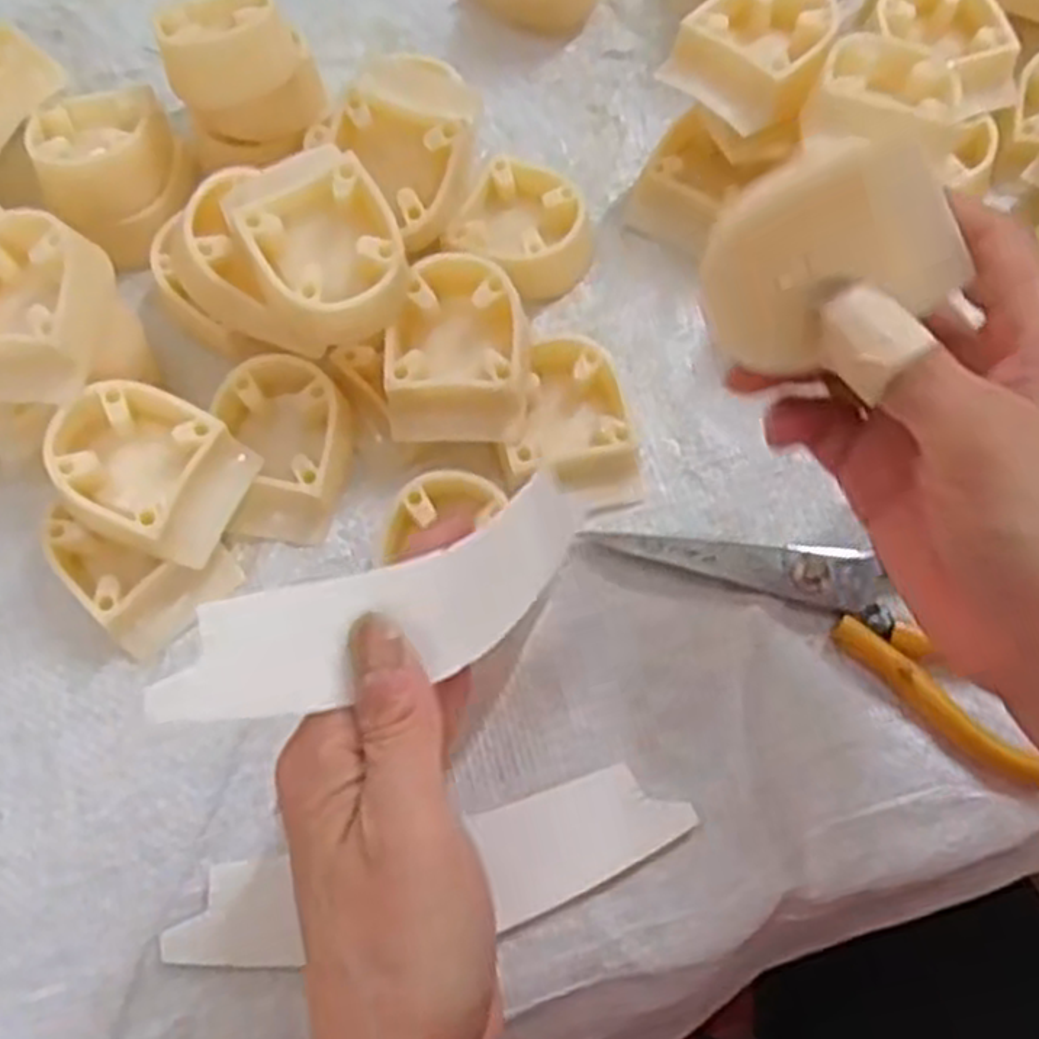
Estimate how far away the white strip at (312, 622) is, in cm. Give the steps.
Endpoints: (145, 711), (573, 542)
True span ≈ 12.3 cm
Span in pixels = √((573 - 145)² + (711 - 542)²) = 460 px
Focal length ≈ 1050 px
Depth = focal length × true span / span in pixels = 1050 × 12.3 / 460 = 28.1 cm
